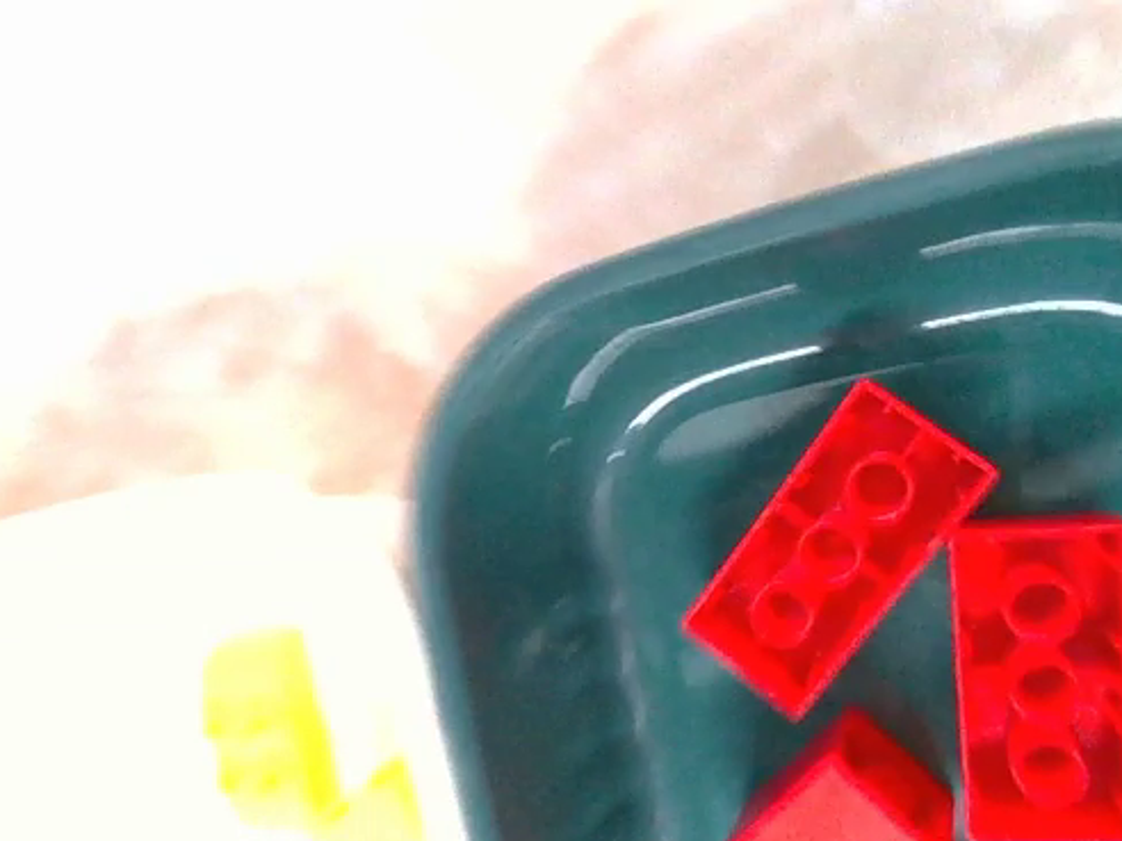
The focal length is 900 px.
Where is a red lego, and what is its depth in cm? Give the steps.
Position in the image: (885, 484)
Endpoints: (742, 676), (931, 424)
Span in pixels = √((931 − 742)² + (676 − 424)²) = 315 px
True span ≈ 6.4 cm
Distance from the camera = focal length × true span / span in pixels = 900 × 6.4 / 315 = 18.3 cm
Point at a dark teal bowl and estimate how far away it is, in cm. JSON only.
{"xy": [1102, 301], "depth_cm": 17.2}
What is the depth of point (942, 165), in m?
0.126
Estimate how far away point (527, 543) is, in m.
0.196
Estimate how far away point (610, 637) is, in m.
0.222
